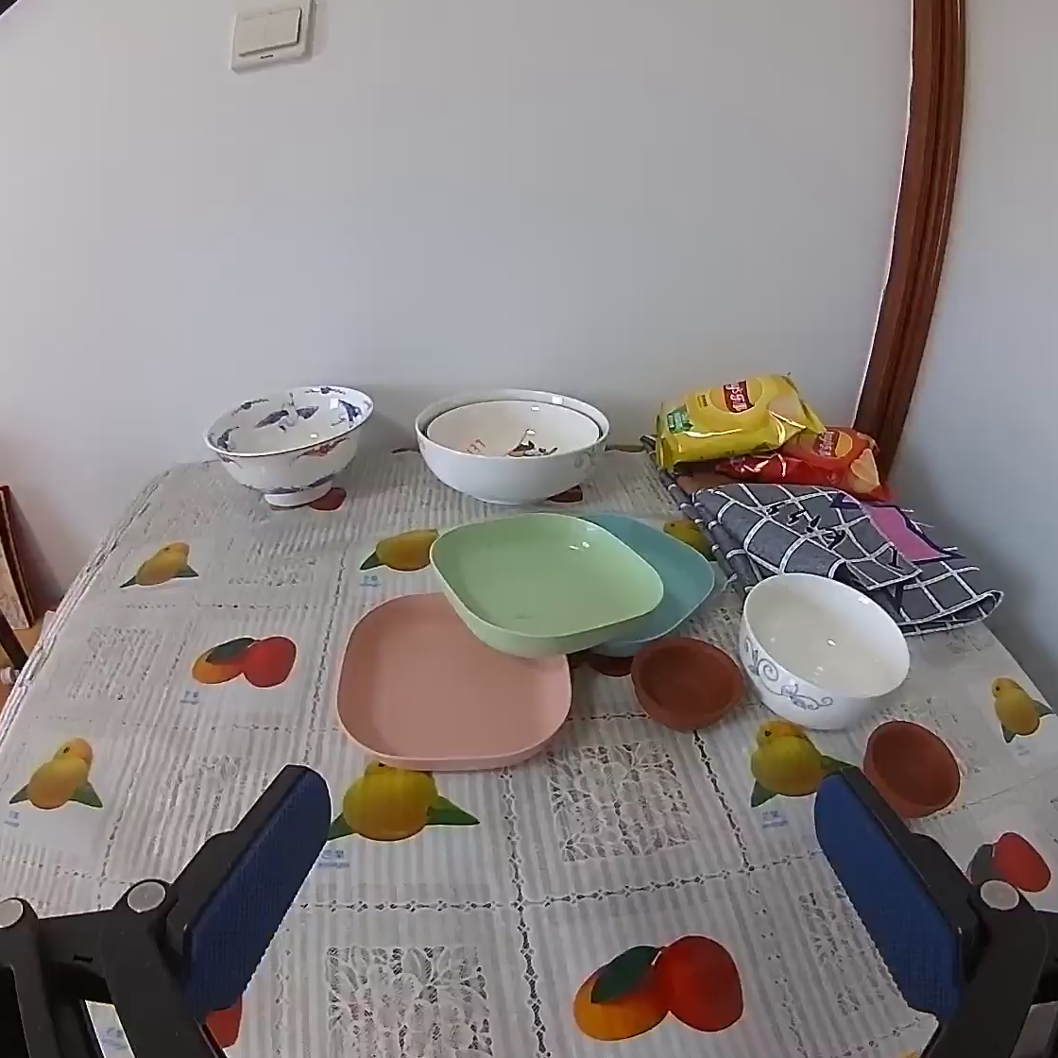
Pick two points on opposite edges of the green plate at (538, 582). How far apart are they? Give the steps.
True span: about 13.9 cm
Opposite edges: (451, 602), (645, 562)
Span in pixels = sqrt((645 - 451)^2 + (602 - 562)^2) = 198 px
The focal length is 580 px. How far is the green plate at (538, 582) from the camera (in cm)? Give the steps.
Depth = focal length * true span / span in pixels = 580 * 13.9 / 198 = 40.7 cm
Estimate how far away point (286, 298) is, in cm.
53.0
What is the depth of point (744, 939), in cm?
25.5
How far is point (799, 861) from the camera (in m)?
0.291
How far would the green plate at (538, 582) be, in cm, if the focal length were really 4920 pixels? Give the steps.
Depth = focal length * true span / span in pixels = 4920 * 13.9 / 198 = 345.4 cm
